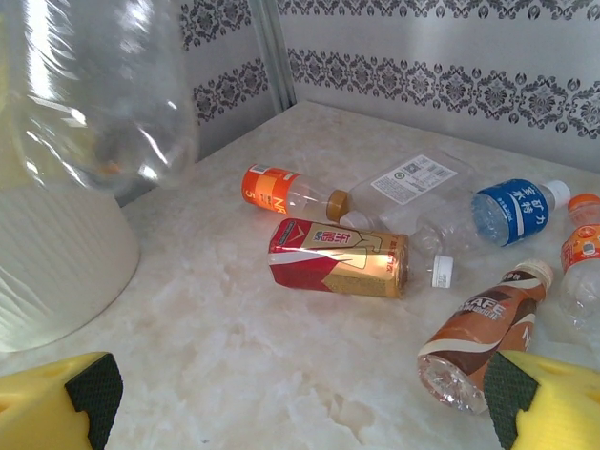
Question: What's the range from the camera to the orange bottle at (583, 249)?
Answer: The orange bottle at (583, 249) sits about 32.1 centimeters away.

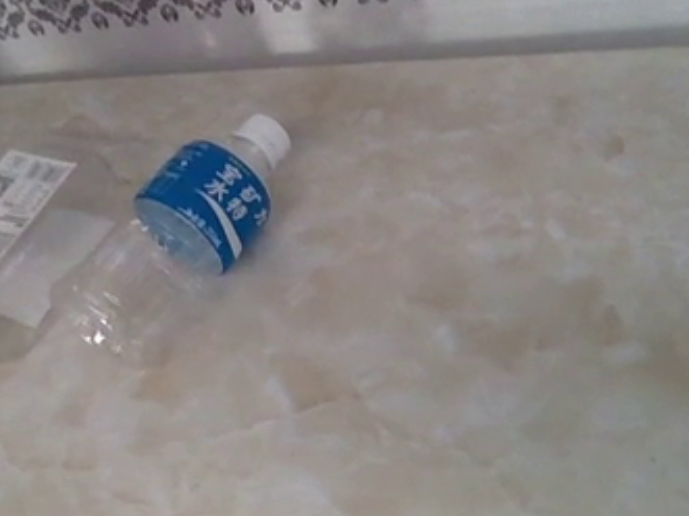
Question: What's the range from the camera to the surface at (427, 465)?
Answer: The surface at (427, 465) sits about 36.3 centimeters away.

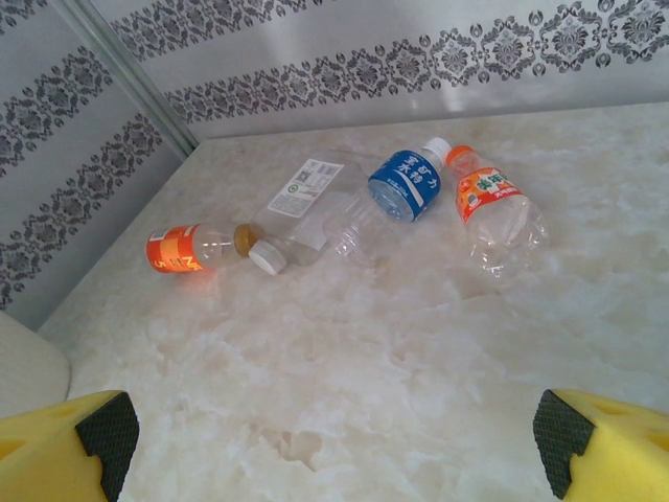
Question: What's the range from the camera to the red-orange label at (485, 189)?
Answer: The red-orange label at (485, 189) sits about 34.7 centimeters away.

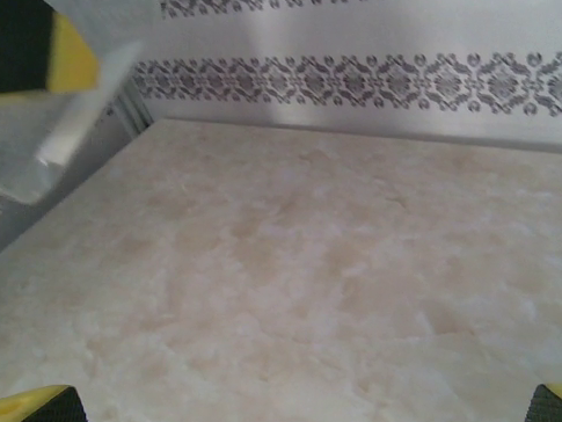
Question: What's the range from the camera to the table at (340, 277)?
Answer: The table at (340, 277) sits about 44.1 centimeters away.

